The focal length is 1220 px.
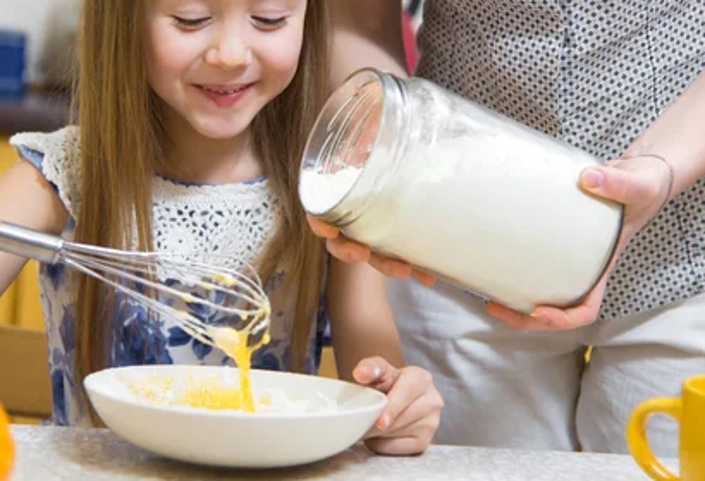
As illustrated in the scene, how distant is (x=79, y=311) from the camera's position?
3.42 feet

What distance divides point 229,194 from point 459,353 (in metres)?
0.25

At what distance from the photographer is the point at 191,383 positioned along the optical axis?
0.83 metres

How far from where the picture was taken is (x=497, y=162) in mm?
727

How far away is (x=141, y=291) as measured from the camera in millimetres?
1096

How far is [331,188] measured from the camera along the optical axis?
770 millimetres

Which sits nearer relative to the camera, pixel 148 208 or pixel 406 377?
pixel 406 377

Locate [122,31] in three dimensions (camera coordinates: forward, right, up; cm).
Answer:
(99, -19, 17)

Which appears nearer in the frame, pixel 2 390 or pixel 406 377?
pixel 406 377

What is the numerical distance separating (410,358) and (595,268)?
391mm

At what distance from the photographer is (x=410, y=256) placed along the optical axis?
0.74 metres

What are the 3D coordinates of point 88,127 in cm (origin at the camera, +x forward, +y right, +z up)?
(104, -23, 10)

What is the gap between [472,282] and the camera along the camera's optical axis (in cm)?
76

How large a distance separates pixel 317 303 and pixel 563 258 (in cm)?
39

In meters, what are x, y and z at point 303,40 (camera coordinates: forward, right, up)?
(1.08, -0.04, 0.18)

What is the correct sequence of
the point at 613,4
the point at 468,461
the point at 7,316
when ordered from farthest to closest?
1. the point at 7,316
2. the point at 613,4
3. the point at 468,461

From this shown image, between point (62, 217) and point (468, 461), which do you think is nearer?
point (468, 461)

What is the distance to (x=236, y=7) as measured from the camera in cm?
95

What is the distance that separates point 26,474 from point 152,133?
0.47 meters

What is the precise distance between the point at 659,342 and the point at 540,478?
1.11ft

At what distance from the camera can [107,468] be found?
691mm

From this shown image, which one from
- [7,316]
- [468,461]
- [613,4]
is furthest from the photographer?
[7,316]

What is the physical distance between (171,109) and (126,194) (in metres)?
0.11
